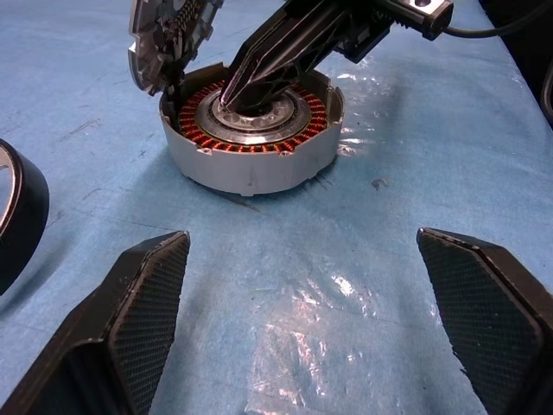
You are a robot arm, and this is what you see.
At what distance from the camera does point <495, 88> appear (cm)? Depth: 25.1 centimeters.
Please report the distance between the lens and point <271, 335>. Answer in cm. Point <271, 335> sits about 12.1 centimeters away.
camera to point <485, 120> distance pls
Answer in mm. The depth is 220 millimeters.
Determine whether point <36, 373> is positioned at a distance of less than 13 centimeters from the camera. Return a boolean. True
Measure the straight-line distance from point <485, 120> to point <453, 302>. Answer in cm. Estimated: 18.2 centimeters.
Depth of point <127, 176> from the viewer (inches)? Roughly 7.0 inches from the viewpoint.
